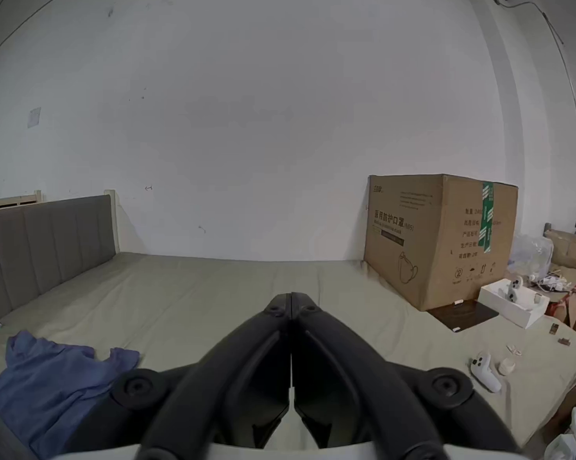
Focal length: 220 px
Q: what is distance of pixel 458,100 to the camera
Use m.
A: Roughly 1.043 meters.
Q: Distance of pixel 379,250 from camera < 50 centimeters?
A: No.
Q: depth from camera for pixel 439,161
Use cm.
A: Roughly 114.5 centimeters.
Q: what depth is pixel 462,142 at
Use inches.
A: Roughly 43.8 inches.
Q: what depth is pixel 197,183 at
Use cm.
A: Roughly 110.6 centimeters.
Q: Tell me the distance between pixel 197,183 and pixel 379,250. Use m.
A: Roughly 1.017 meters.
